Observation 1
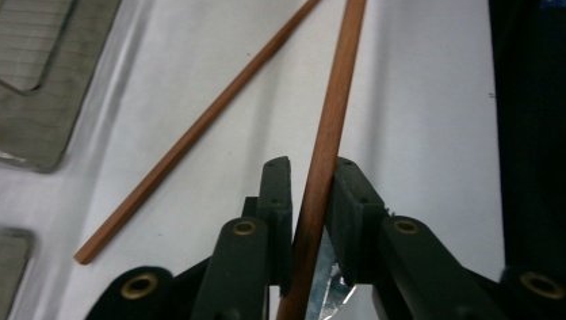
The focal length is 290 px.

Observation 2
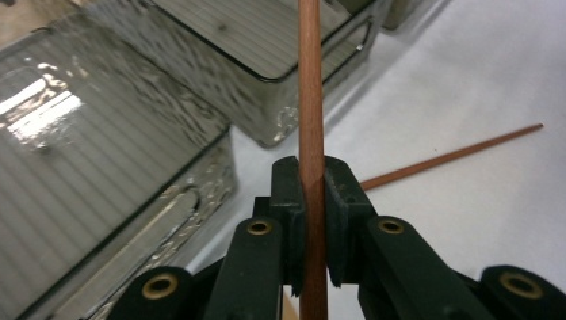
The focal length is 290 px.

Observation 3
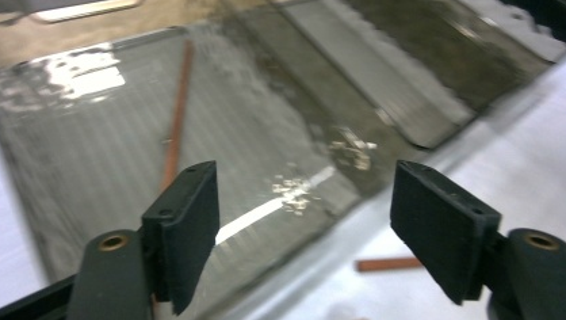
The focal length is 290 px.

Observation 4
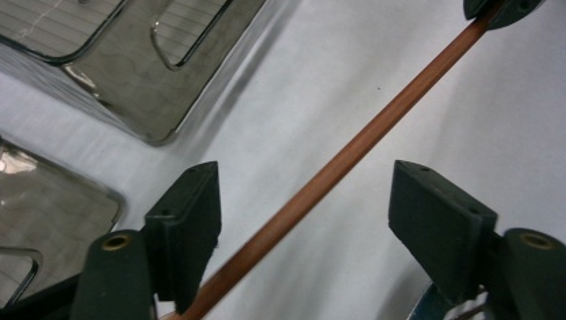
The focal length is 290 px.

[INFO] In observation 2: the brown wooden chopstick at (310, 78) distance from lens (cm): 11
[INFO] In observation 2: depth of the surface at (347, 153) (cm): 23
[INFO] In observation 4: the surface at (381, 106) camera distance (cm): 17
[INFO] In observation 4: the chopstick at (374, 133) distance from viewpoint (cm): 9
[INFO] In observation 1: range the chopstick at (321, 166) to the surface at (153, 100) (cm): 13
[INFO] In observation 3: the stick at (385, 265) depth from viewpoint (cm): 21
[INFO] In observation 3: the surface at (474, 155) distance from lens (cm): 29
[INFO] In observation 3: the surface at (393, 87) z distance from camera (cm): 32
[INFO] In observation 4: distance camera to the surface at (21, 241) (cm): 11
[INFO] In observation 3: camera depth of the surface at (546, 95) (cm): 37
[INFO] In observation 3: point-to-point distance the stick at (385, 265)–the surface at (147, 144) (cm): 20
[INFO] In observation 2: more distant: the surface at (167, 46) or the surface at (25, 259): surface at (167, 46)
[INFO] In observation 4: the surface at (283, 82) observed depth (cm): 19
